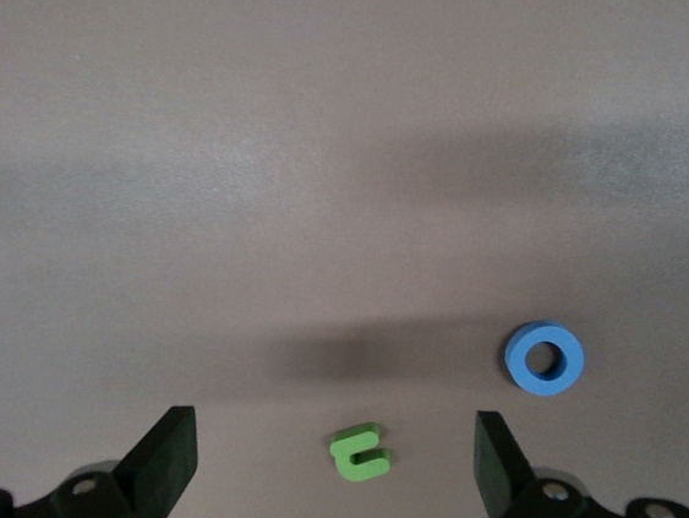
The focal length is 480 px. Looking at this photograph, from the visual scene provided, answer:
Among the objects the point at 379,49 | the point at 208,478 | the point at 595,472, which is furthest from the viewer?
the point at 208,478

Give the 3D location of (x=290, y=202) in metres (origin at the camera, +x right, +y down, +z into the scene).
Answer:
(-0.024, -0.025, 0.214)

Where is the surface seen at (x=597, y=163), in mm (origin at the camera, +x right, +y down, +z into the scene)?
(109, -41, 197)

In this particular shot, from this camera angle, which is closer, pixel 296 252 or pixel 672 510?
pixel 672 510

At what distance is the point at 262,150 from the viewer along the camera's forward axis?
8.32 inches

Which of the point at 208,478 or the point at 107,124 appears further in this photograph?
the point at 208,478

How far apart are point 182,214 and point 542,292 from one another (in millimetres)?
167

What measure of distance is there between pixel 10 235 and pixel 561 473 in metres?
0.287

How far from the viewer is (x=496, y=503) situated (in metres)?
0.122

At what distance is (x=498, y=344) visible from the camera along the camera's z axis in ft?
0.708

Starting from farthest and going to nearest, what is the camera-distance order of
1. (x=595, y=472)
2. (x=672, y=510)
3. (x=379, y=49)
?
(x=595, y=472) → (x=379, y=49) → (x=672, y=510)

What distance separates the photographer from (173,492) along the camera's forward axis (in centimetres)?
13.6

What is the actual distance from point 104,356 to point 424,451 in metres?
0.163

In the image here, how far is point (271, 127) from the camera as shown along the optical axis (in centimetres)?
20.9

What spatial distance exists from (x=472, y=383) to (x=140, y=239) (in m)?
0.170

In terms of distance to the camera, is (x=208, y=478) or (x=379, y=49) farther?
(x=208, y=478)

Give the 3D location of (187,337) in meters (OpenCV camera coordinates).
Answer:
(-0.075, 0.038, 0.231)

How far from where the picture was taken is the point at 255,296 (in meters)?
0.224

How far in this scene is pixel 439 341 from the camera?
0.219 metres

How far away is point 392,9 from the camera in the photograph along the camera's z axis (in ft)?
0.641

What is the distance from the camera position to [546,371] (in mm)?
214

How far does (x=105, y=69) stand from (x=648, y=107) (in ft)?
0.770

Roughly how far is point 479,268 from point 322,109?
99mm
